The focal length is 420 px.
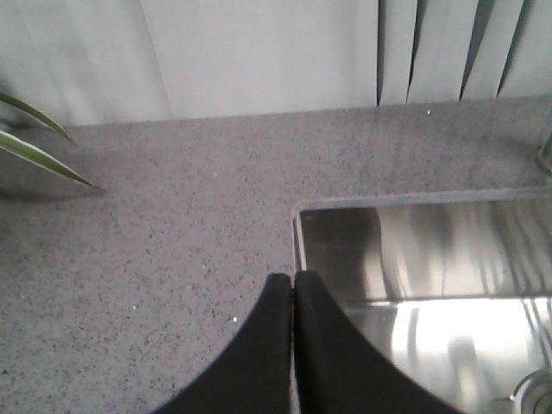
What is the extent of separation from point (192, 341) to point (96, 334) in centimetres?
8.1

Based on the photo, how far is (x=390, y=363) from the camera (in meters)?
0.073

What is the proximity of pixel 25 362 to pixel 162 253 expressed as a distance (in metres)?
0.138

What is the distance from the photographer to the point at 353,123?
1.762 feet

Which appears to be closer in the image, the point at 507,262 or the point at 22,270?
the point at 22,270

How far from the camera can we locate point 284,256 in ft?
1.300

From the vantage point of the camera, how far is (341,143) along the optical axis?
511 mm

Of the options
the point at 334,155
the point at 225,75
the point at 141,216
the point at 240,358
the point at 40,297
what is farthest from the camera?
the point at 225,75

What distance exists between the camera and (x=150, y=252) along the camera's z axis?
0.408 meters

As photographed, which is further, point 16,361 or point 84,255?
point 84,255

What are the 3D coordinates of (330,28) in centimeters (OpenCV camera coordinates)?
(7.6, -18.5, 49.1)

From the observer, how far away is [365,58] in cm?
51.2

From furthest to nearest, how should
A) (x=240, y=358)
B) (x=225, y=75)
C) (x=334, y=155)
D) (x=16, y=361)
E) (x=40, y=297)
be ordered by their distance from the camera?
1. (x=225, y=75)
2. (x=334, y=155)
3. (x=40, y=297)
4. (x=16, y=361)
5. (x=240, y=358)

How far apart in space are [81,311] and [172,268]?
0.083 metres

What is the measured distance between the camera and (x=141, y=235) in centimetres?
42.4

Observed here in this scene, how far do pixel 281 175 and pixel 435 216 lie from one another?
0.559 ft

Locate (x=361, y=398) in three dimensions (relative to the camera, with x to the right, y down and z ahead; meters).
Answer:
(0.014, 0.030, 0.061)

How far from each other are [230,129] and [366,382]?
49.1 centimetres

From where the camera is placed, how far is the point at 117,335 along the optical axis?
0.350 m

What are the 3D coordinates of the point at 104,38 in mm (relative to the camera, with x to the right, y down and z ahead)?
(-190, -177, 505)

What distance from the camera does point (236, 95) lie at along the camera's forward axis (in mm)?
556

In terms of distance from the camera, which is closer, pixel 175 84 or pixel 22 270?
pixel 22 270

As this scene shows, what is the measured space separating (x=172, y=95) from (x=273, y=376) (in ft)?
1.737
